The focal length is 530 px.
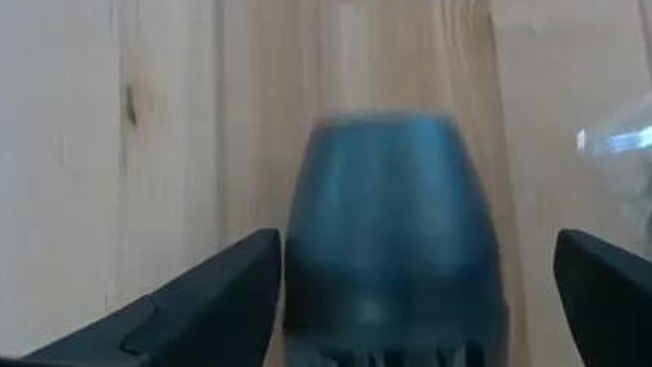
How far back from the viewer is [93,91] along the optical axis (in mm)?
149

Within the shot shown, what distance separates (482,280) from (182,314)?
5.7 centimetres

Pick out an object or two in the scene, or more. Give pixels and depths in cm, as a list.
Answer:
- dark blue-grey rounded tube (393, 230): 9.8 cm

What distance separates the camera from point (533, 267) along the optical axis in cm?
13.4

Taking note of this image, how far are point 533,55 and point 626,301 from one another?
0.086 meters

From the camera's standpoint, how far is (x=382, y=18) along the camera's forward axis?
5.80 inches

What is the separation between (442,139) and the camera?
105 millimetres

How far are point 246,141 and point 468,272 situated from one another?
73mm

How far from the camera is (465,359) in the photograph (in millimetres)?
95

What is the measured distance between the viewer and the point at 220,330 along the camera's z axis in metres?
0.076

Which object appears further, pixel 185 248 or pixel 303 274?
pixel 185 248

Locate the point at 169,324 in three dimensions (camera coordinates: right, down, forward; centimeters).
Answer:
(-1.9, 1.7, 6.8)

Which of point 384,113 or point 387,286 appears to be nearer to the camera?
point 387,286

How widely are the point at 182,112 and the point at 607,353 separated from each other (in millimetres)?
117

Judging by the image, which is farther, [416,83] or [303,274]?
[416,83]

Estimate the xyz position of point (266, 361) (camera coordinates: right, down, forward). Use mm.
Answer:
(-15, 44, 135)

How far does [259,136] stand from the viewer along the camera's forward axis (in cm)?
14.4

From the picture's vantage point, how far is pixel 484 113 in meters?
0.141
